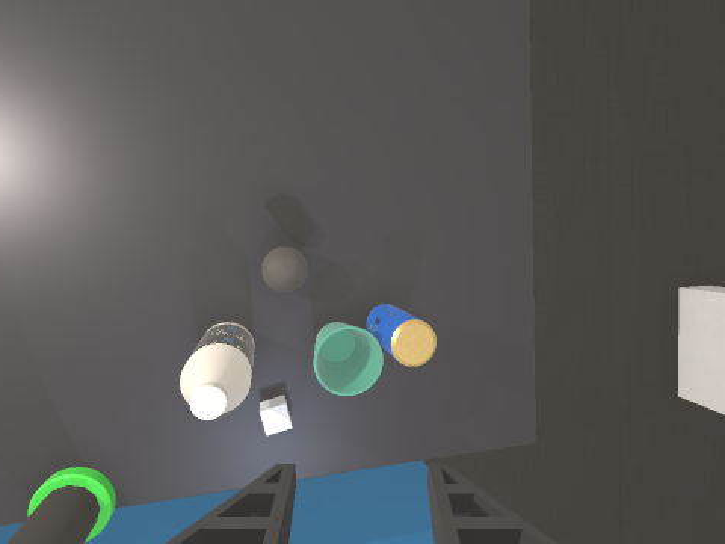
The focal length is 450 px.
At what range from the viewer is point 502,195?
0.654m

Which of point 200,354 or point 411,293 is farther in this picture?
point 411,293

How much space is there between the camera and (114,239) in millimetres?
554

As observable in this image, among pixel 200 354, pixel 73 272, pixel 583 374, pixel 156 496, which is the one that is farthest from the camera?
pixel 583 374

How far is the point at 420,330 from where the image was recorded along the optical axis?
0.501m

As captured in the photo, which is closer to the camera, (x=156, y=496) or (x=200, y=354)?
(x=200, y=354)

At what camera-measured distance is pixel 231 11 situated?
56.2cm

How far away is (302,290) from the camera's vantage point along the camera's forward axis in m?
0.605

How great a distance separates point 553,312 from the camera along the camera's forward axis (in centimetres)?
137.8

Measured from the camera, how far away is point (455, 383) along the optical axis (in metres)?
0.660

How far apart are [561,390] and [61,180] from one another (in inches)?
54.51

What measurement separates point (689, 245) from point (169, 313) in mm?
1582

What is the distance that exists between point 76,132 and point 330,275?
0.346m

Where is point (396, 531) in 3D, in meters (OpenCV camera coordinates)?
(0.075, 0.566, 0.992)

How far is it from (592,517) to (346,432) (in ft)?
4.150

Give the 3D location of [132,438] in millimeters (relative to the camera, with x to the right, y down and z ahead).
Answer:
(-290, 210, 574)

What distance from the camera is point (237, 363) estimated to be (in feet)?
1.468
